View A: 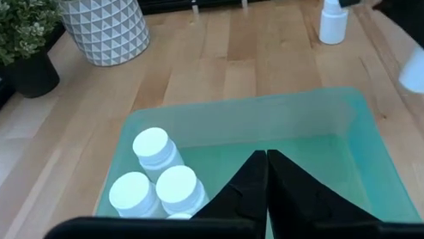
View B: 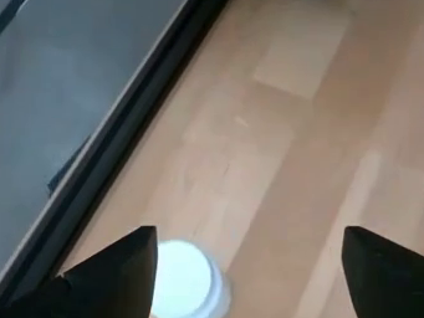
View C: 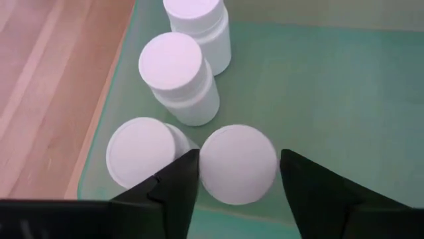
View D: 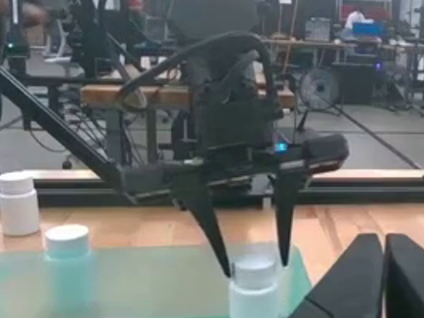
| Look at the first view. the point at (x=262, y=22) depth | 54.7 cm |
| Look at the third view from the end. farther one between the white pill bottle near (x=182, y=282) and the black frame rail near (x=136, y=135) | The black frame rail |
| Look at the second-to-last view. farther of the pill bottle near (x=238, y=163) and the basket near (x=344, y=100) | The basket |
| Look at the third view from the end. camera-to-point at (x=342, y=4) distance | 31.6 cm |
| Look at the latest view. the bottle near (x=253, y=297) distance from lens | 41.6 cm |
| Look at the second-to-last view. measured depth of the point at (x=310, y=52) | 18.7 cm |
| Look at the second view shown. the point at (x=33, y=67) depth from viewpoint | 128.1 cm |
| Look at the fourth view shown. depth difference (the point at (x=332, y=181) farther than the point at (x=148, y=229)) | 11.9 cm |
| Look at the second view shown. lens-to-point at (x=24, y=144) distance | 115.6 cm |
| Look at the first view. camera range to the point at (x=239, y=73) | 44.6 cm |
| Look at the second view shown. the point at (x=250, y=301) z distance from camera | 23.1 cm |
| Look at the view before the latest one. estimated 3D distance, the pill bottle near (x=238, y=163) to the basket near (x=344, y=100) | 12.6 cm |
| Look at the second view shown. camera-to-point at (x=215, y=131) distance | 28.4 cm |
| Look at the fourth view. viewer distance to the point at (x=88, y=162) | 76.1 cm |
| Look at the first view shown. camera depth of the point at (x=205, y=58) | 49.3 cm |
